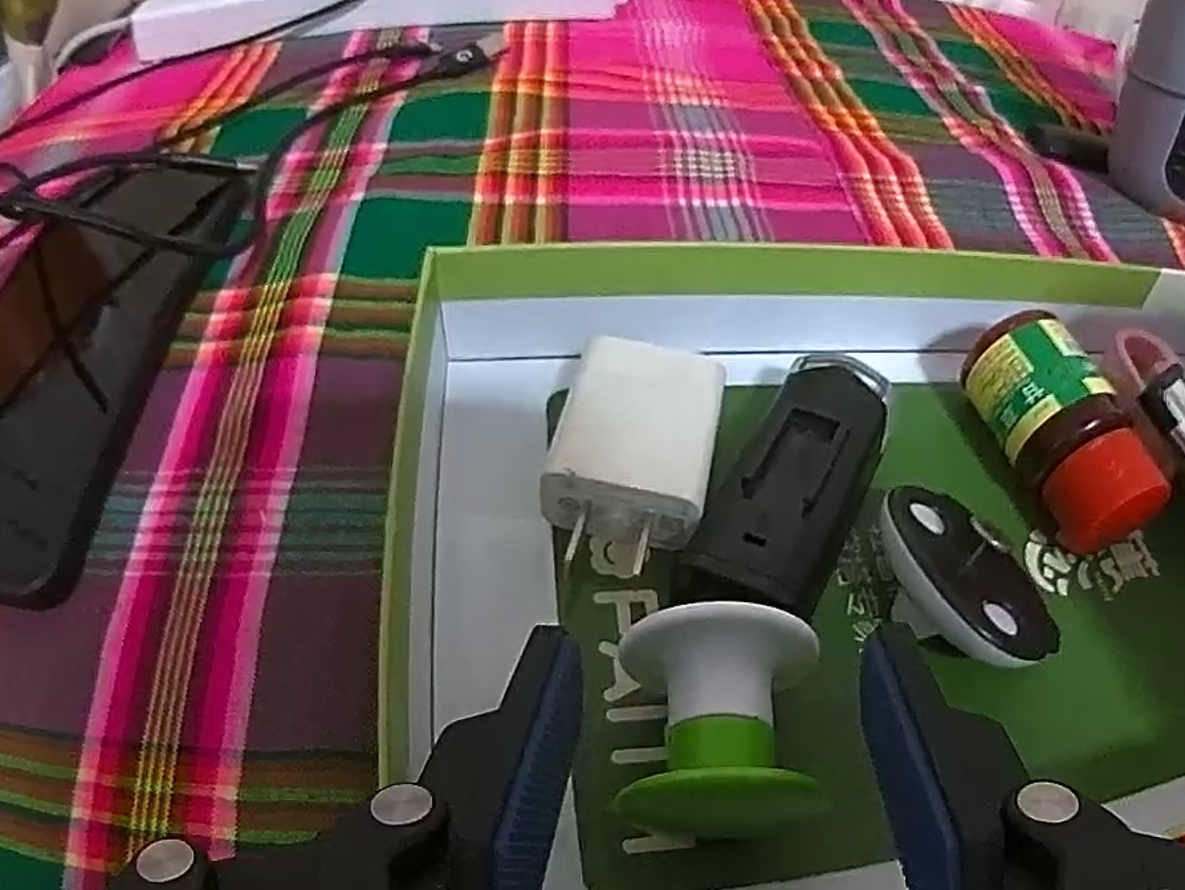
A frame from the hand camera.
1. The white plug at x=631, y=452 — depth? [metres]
around 0.160m
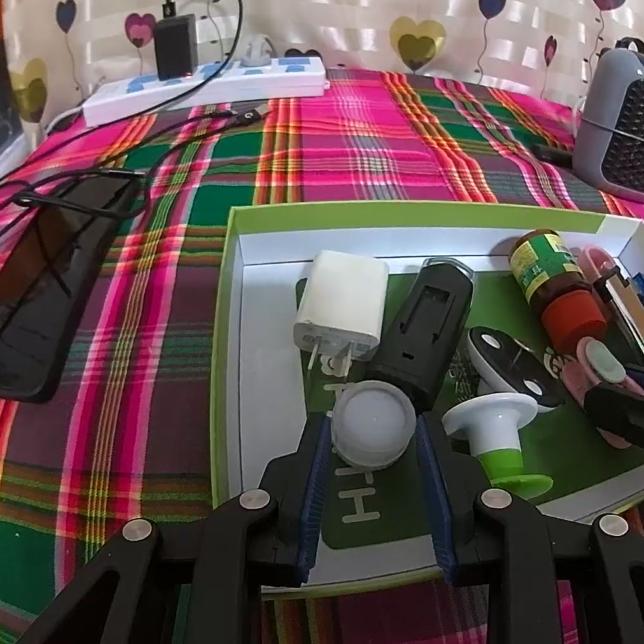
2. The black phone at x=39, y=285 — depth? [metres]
around 0.150m
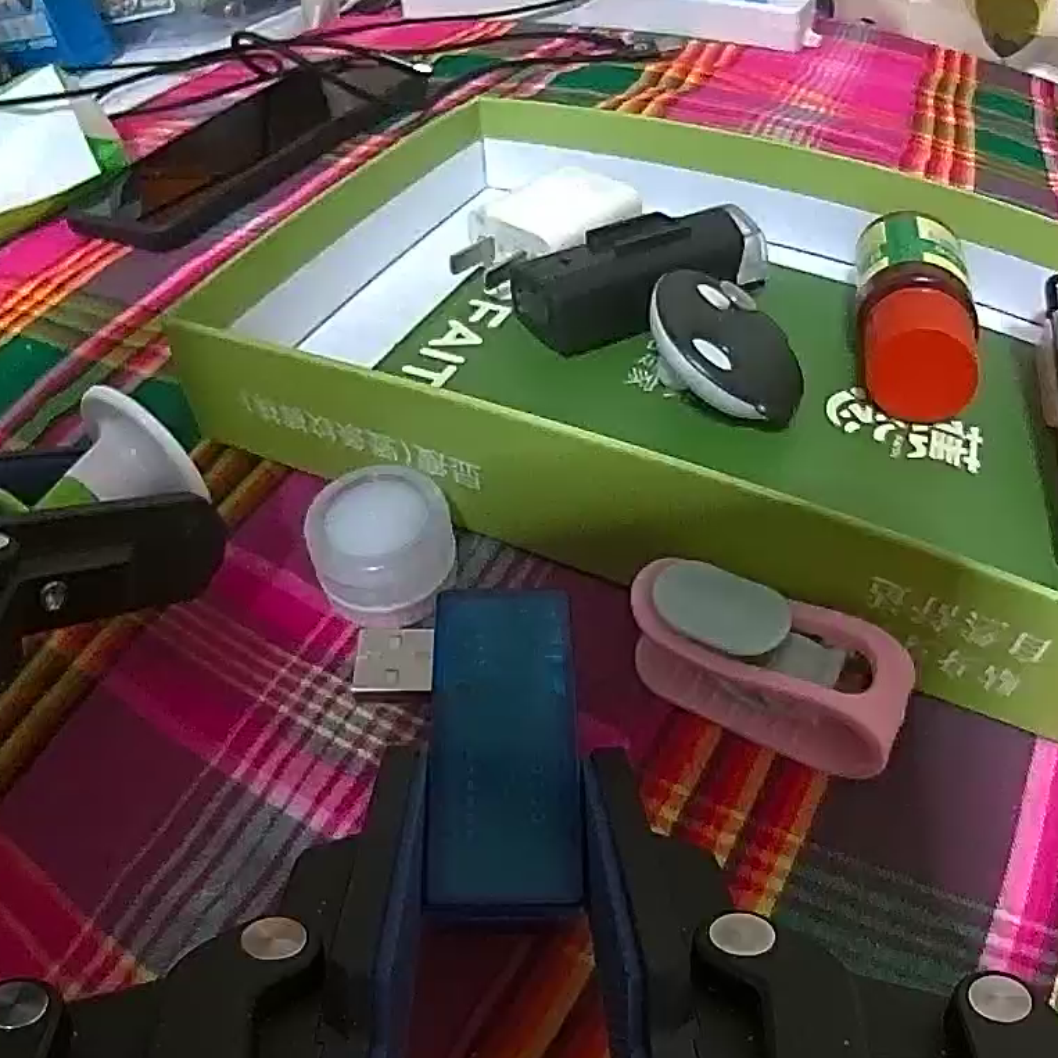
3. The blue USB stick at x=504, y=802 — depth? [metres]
around 0.112m
